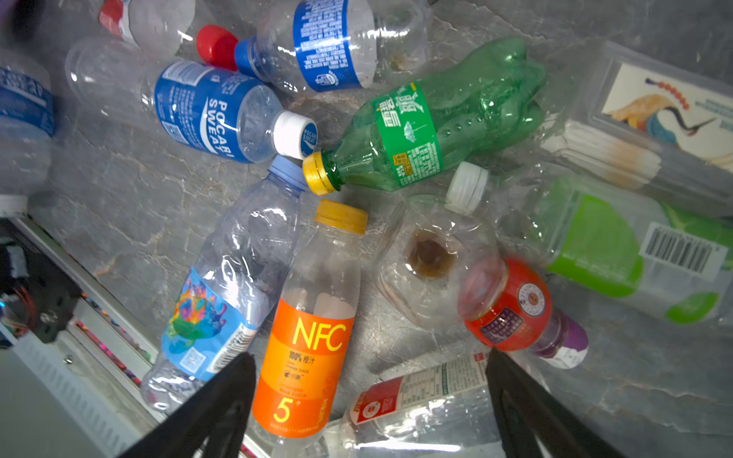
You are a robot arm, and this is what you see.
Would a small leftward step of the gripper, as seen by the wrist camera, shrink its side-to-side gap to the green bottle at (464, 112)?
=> no
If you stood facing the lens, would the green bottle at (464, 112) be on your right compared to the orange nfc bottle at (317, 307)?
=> no
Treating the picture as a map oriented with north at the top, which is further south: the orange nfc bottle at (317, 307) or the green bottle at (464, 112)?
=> the orange nfc bottle
